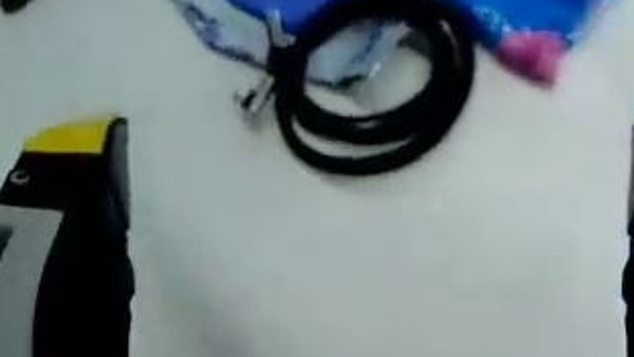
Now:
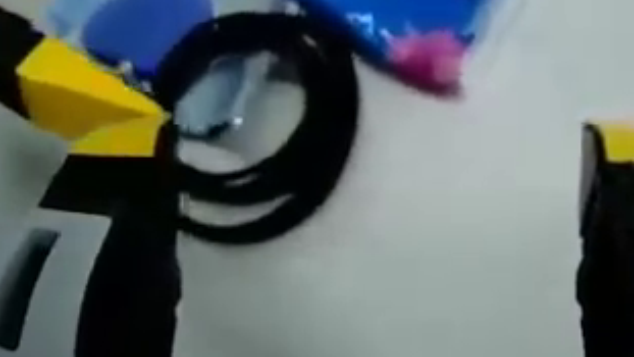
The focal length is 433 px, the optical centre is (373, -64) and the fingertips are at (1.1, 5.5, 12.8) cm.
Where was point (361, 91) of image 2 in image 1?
[477, 70]
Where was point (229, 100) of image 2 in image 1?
[363, 58]
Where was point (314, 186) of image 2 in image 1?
[428, 137]
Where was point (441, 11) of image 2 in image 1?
[551, 17]
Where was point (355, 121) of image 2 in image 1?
[468, 93]
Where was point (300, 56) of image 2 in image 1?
[432, 32]
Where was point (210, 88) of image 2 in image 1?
[345, 46]
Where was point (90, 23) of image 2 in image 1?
out of view
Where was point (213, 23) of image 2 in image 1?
out of view
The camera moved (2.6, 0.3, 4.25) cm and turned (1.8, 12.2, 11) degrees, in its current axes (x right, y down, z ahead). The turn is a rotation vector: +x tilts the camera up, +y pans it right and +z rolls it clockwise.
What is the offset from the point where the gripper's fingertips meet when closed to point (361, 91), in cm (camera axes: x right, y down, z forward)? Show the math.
Match in image 1: (477, 70)
Lens distortion: too large to triangulate
Estimated depth ≈ 18.5 cm
Right of the camera ≈ -0.5 cm
Down from the camera ≈ 7.0 cm
Offset = (right, down, depth) - fingertips = (-0.5, 7.0, 18.5) - (1.1, 5.5, 12.8) = (-1.6, 1.5, 5.7) cm
If I closed now, would that point be between the fingertips? no
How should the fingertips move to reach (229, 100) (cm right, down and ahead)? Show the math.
Match in image 1: (363, 58)
Lens distortion: too large to triangulate
Estimated depth ≈ 17.4 cm
Right of the camera ≈ -6.4 cm
Down from the camera ≈ 7.3 cm
Offset = (right, down, depth) - fingertips = (-6.4, 7.3, 17.4) - (1.1, 5.5, 12.8) = (-7.5, 1.8, 4.6) cm
If I closed now, would that point be between the fingertips? no
